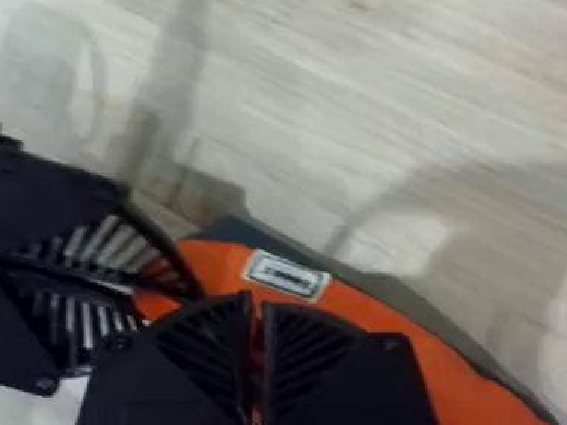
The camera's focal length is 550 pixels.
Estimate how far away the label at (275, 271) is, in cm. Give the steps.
Actual span: about 3.7 cm
Endpoints: (248, 262), (323, 289)
Apparent span = sqrt((323 - 248)^2 + (289 - 262)^2) = 80 px
Depth = focal length * actual span / apparent span = 550 * 3.7 / 80 = 25.4 cm
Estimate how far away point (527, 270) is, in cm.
26.9
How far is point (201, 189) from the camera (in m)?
0.320
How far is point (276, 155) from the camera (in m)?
0.305
